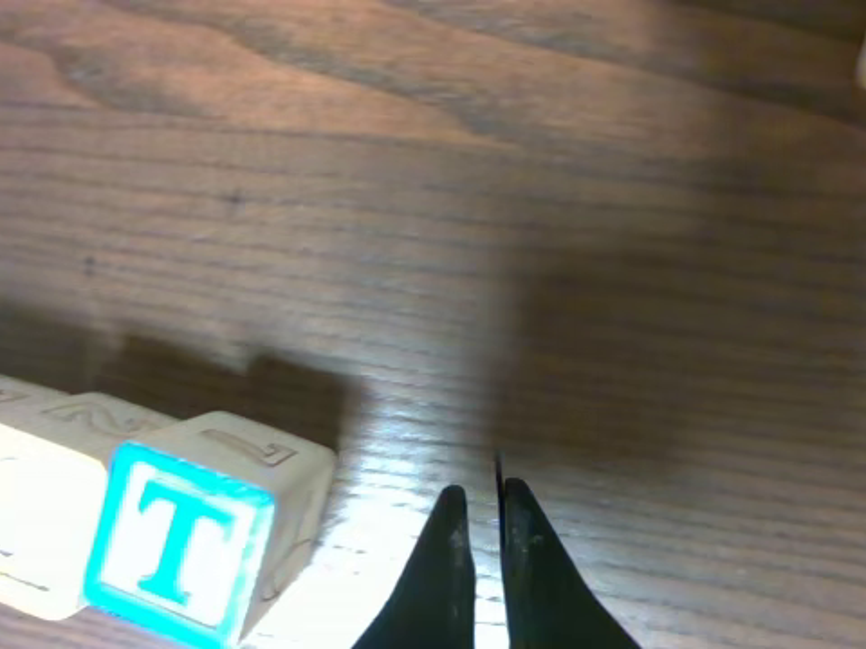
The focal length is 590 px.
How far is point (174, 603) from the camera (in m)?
0.099
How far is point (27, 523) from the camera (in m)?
0.103
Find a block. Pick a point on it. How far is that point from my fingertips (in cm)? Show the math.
Where the fingertips would meet: pixel (469, 536), depth ≈ 9.5 cm
Block: pixel (217, 480), depth ≈ 9.8 cm
Ahead = object depth − fingertip depth = 9.8 − 9.5 = 0.3 cm
Right of the fingertips ≈ -4.2 cm
Down from the fingertips ≈ -0.8 cm
Total distance = √(ahead² + right² + down²) = √(0.3² + (-4.2)² + (-0.8)²) = 4.3 cm
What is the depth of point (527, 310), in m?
0.121
